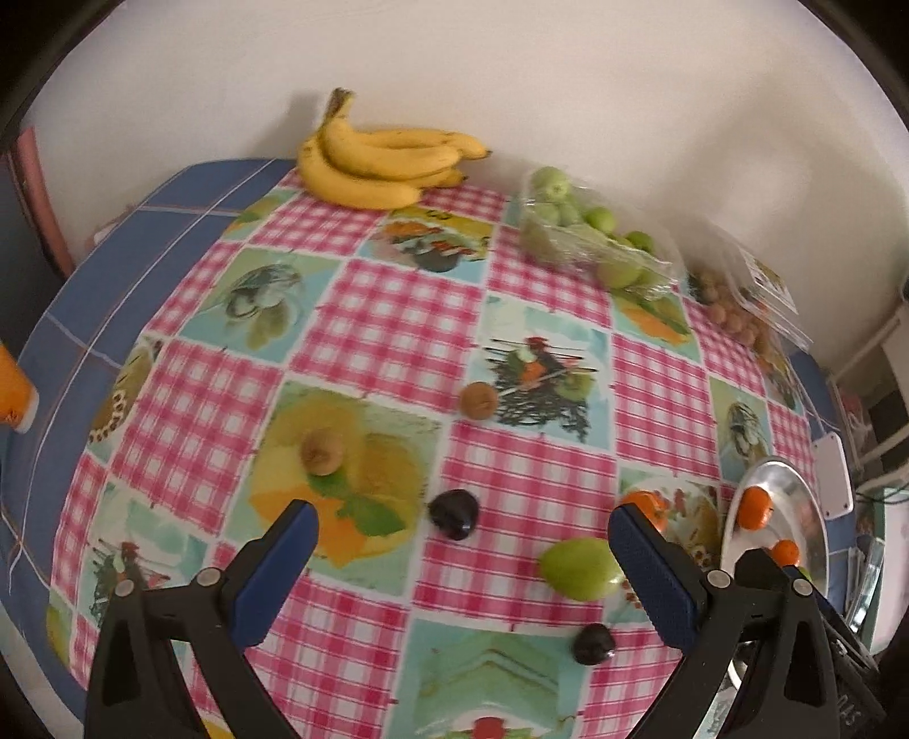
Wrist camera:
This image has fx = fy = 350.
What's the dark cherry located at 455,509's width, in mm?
27 millimetres
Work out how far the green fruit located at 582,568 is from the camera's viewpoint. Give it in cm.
16.5 centimetres
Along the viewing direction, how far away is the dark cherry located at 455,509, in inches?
7.1 inches
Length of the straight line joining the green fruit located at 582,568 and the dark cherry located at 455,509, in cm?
7.7 centimetres
